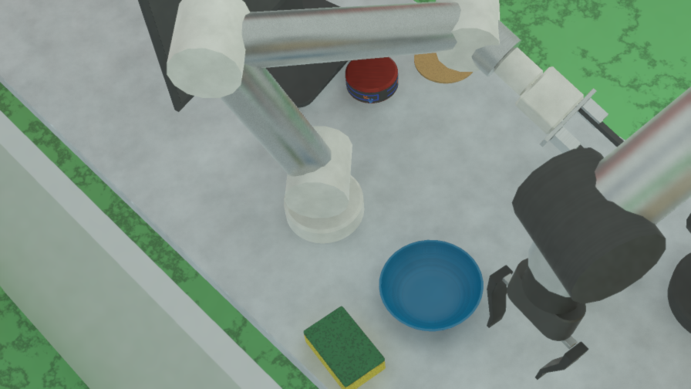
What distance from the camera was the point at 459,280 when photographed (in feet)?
4.566

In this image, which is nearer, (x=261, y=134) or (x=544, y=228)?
(x=544, y=228)

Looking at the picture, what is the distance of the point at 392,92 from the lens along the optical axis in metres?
1.590

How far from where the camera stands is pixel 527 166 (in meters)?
1.504

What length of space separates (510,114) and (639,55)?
129.6 cm

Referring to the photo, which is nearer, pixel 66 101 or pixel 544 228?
pixel 544 228

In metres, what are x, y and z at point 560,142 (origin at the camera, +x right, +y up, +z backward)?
(0.292, 0.071, -1.355)

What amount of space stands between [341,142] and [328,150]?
3.4 centimetres

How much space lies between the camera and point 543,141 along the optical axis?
4.451ft

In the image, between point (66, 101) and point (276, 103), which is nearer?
point (276, 103)

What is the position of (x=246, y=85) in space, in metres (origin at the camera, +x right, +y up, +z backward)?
(-0.121, 0.133, -1.214)

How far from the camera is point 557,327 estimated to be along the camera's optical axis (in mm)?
1061

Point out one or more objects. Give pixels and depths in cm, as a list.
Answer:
- bowl [431,285]: 139.5 cm
- can [372,79]: 157.8 cm
- sponge [344,350]: 131.9 cm

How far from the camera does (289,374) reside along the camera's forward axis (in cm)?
225.1

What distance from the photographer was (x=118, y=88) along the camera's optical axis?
1654mm

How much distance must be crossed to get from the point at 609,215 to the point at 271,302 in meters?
0.608

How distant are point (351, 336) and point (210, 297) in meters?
1.101

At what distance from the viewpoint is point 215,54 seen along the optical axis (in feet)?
3.738
